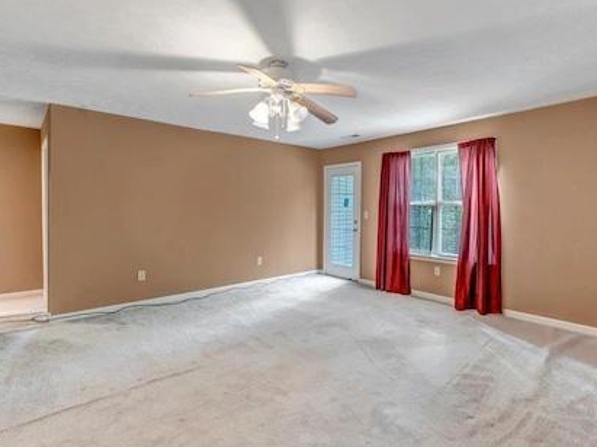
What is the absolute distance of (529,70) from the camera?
2.55 m

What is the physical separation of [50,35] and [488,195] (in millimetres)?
4153

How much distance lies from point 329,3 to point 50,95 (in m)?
3.24

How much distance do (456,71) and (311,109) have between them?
1195 mm

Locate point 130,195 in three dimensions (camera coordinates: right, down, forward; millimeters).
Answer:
(-2003, -358, 4600)

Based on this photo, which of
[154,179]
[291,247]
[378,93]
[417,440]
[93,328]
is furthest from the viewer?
[291,247]

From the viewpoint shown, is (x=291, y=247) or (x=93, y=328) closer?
(x=93, y=328)

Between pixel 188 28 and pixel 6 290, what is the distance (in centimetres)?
494

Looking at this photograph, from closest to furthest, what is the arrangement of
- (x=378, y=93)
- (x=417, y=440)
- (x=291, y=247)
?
1. (x=417, y=440)
2. (x=378, y=93)
3. (x=291, y=247)

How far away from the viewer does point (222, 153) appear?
5283 millimetres

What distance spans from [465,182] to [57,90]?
4.39 m

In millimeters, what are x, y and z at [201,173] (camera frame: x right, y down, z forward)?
(-1303, -710, 5114)

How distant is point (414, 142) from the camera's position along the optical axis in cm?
481

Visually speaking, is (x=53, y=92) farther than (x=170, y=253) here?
No

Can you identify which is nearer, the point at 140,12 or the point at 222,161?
the point at 140,12

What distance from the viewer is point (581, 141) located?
10.5 feet

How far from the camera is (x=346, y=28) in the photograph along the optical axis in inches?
81.4

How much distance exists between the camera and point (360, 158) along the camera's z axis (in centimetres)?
563

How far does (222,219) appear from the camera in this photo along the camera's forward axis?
5.33 metres

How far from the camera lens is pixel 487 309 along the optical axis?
3890 mm

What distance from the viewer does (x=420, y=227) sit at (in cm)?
485

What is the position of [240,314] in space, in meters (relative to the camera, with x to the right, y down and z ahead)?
(-0.63, 1.04, 4.25)

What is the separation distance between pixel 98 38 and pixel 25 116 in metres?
3.09
